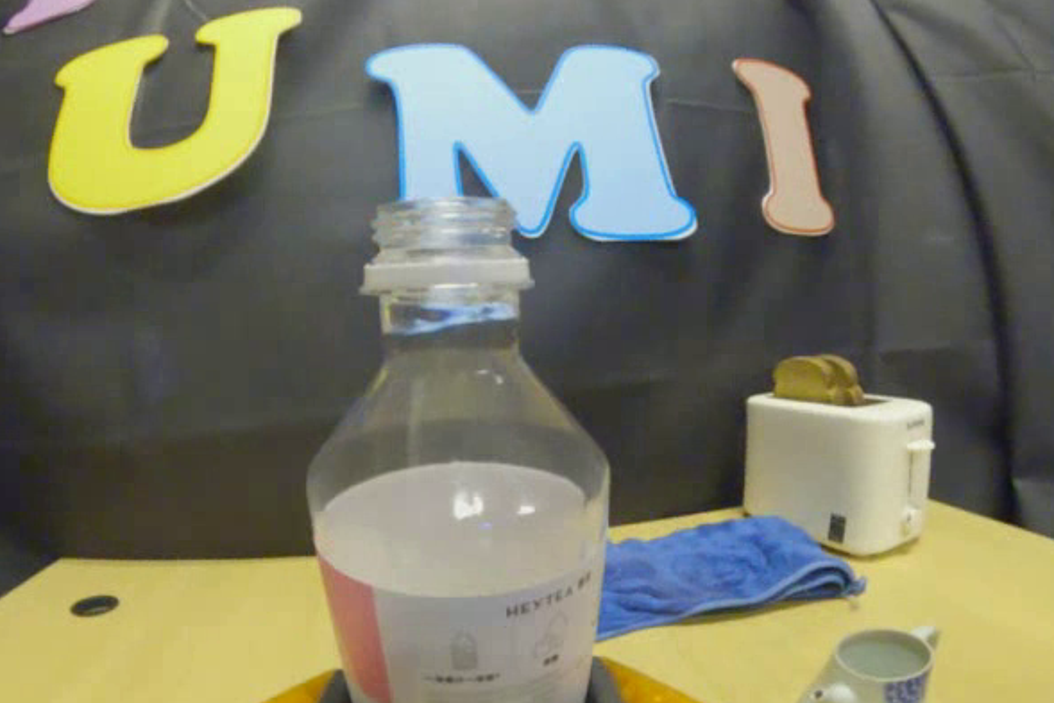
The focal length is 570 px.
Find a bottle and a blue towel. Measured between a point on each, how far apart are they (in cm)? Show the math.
Bottle: at (460, 471), depth ≈ 9.7 cm
Blue towel: at (747, 560), depth ≈ 47.2 cm
Difference across the image ≈ 30.8 cm
Depth difference = 47.2 − 9.7 = 37.5 cm
Total distance = √(difference across the image² + depth difference²) = √(30.8² + 37.5²) = 48.5 cm
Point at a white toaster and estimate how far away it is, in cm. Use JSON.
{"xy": [834, 458], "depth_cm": 49.4}
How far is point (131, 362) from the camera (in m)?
0.578
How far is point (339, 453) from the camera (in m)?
0.106
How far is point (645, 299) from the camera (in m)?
0.643
